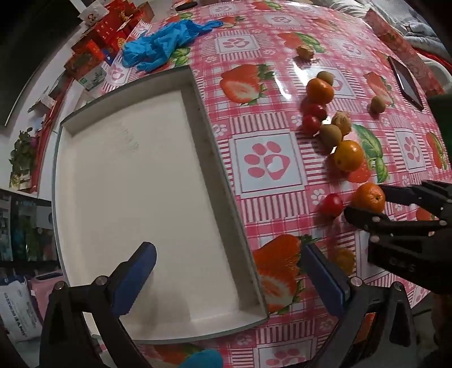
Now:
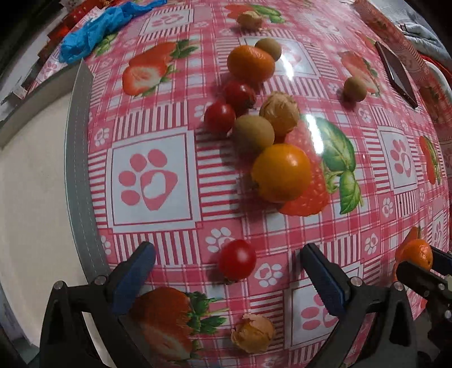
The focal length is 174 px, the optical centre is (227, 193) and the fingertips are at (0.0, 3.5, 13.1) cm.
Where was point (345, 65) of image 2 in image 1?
[369, 85]
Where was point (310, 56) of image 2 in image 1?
[347, 81]
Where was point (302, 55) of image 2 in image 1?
[343, 80]
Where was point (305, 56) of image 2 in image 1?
[344, 81]
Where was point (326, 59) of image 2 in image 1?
[357, 82]
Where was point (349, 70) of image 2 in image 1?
[372, 89]
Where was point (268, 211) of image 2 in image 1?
[341, 180]
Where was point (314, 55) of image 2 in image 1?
[349, 79]
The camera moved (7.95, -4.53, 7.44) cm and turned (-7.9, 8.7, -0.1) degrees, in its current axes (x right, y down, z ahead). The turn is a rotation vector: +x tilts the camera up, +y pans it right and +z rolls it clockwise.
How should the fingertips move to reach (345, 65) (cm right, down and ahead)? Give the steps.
In image 1: (369, 85)
Lens distortion: too large to triangulate
Estimated depth ≈ 13.8 cm
Right of the camera ≈ 15.1 cm
Down from the camera ≈ -16.4 cm
From the fingertips = (right, down, depth) - fingertips = (15.1, -16.4, 13.8) - (0.0, 3.5, 13.1) = (15.1, -19.9, 0.7) cm
If I closed now, would that point be between the fingertips? no
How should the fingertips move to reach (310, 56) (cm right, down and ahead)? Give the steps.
In image 1: (347, 81)
Lens distortion: too large to triangulate
Estimated depth ≈ 13.6 cm
Right of the camera ≈ 9.5 cm
Down from the camera ≈ -15.6 cm
From the fingertips = (right, down, depth) - fingertips = (9.5, -15.6, 13.6) - (0.0, 3.5, 13.1) = (9.5, -19.1, 0.5) cm
If I closed now, would that point be between the fingertips? no
